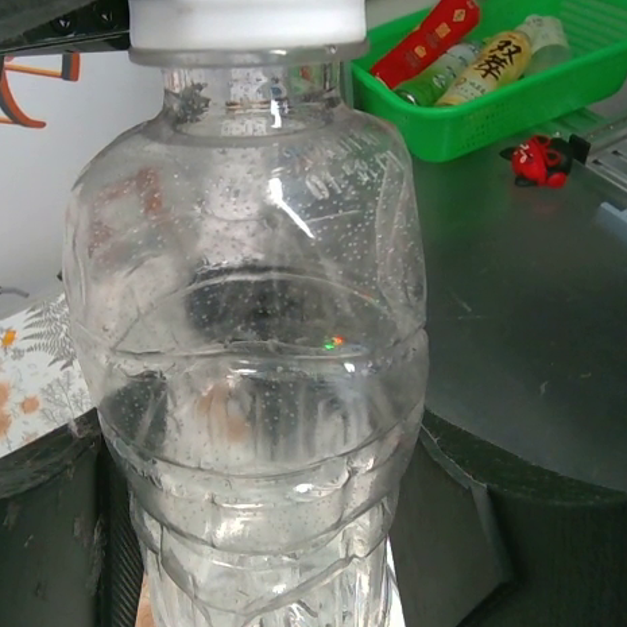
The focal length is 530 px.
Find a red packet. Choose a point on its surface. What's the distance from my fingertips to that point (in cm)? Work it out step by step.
Where the fingertips would meet: at (266, 386), depth ≈ 14.9 cm
Red packet: at (429, 37), depth ≈ 73.4 cm
Forward = object depth - fingertip depth = 73.4 - 14.9 = 58.5 cm
Right of the fingertips ≈ 23.4 cm
Down from the fingertips ≈ -41.5 cm
Total distance = √(forward² + right² + down²) = √(58.5² + 23.4² + (-41.5)²) = 75.4 cm
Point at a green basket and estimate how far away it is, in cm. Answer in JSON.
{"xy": [537, 109], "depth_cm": 67.5}
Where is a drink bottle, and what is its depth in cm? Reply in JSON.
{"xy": [496, 57], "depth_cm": 68.4}
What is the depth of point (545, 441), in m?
0.45
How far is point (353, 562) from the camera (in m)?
0.09
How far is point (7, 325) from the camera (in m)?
0.67
